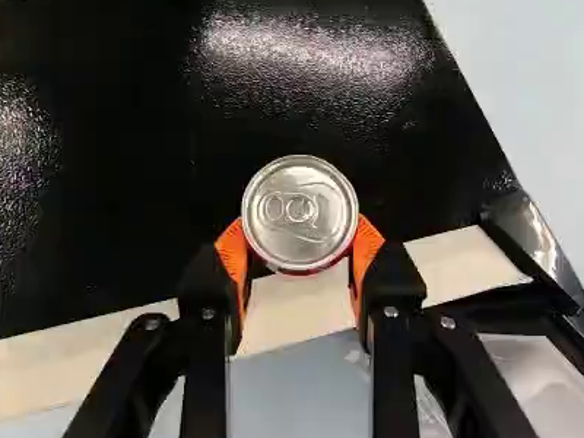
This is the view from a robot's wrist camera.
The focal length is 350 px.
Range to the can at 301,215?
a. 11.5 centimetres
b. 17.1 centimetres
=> b
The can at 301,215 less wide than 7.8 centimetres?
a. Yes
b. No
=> a
